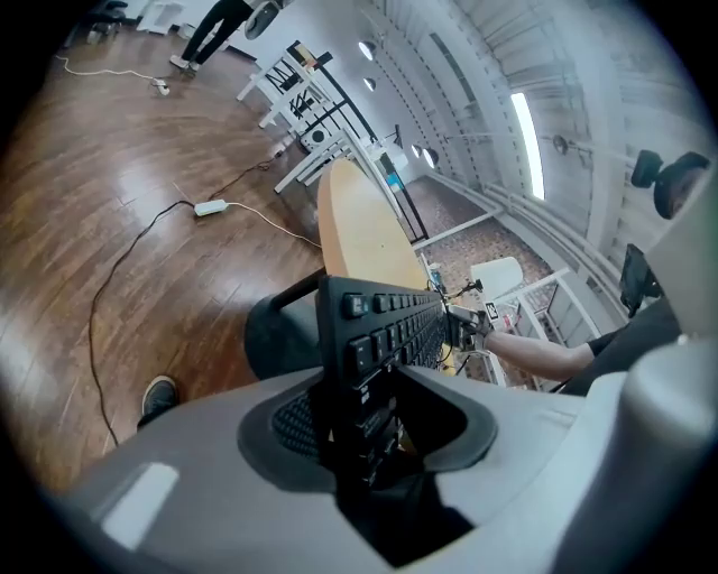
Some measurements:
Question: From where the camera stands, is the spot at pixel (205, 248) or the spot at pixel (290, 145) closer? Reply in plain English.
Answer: The closer one is the spot at pixel (205, 248).

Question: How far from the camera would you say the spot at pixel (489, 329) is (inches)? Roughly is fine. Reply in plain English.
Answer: 17 in, roughly.

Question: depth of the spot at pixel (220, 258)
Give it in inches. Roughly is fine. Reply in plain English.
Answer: Its depth is about 28 in.

